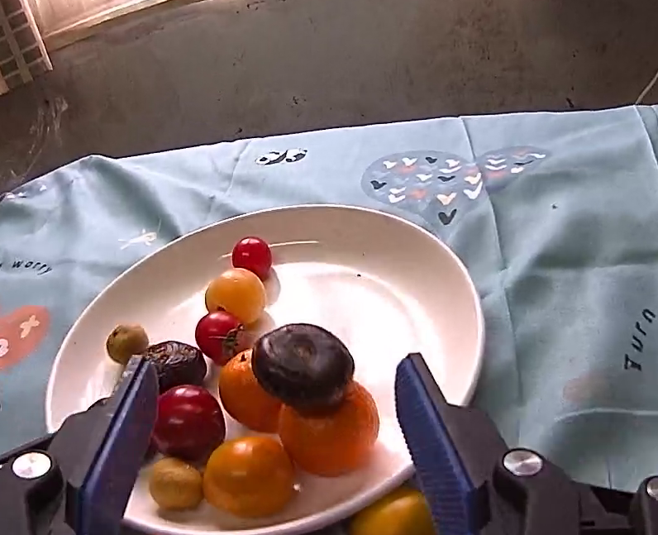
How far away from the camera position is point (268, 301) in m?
0.342

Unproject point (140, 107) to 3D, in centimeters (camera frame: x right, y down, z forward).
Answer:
(-43.7, -37.1, 108.5)

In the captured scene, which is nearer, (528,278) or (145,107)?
(528,278)

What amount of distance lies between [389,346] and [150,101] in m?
0.991

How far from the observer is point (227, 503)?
8.04 inches

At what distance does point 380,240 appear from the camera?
346 mm

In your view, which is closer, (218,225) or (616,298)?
(616,298)

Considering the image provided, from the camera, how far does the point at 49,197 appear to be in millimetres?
581

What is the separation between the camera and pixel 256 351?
0.730ft

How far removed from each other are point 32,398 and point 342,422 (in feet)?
0.734

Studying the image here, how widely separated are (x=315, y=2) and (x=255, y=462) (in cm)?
90.0

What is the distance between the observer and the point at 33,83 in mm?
1073

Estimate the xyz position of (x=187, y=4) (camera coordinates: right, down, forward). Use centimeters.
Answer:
(-28.4, -54.0, 91.5)

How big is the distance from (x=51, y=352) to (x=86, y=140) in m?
1.002

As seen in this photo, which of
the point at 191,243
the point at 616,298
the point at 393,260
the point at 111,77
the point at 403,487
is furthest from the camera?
the point at 111,77

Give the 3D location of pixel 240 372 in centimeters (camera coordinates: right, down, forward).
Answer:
(-4.3, 5.3, 24.7)

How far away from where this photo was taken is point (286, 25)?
0.921 m

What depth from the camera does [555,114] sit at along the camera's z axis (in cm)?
48.0

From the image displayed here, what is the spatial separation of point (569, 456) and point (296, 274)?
8.70 inches

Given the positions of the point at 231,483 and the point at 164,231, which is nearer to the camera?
the point at 231,483

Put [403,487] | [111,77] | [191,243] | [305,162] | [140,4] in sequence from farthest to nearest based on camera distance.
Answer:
1. [111,77]
2. [140,4]
3. [305,162]
4. [191,243]
5. [403,487]

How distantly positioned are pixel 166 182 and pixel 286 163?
0.421 ft

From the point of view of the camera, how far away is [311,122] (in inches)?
41.48
